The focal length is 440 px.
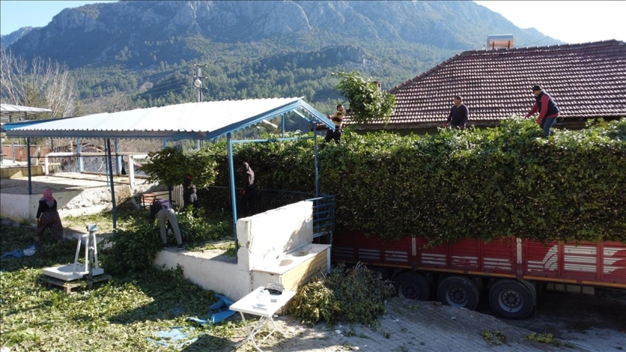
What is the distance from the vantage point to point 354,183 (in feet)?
33.8

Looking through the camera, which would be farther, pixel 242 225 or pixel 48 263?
pixel 48 263

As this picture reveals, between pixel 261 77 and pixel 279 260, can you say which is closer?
pixel 279 260

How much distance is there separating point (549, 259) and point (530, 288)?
677mm

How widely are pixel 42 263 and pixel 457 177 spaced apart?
8665 mm

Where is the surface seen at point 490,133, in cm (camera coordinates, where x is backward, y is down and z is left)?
(-923, -88, -370)

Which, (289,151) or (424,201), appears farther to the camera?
(289,151)

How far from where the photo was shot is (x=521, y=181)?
27.6 feet

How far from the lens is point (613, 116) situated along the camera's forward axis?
13.3 m

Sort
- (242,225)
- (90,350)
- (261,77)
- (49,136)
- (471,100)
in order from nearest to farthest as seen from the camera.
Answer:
(90,350) → (242,225) → (49,136) → (471,100) → (261,77)

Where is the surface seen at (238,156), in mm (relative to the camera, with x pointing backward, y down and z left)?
(-12516, -558, 2103)

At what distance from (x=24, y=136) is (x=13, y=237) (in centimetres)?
267

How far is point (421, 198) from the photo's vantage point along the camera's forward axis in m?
9.47

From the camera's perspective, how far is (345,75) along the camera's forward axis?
13055 millimetres

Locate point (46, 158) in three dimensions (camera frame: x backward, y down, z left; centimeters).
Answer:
(-1697, -68, 1018)

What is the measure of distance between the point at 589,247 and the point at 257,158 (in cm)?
795

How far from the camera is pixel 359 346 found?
21.4ft

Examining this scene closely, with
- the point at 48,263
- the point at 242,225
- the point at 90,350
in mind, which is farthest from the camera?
the point at 48,263

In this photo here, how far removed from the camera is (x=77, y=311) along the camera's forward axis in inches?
267

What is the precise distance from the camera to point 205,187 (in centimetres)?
1118

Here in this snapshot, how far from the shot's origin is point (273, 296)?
655cm

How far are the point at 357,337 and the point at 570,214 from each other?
4.66 meters

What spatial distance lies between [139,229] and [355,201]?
4705mm
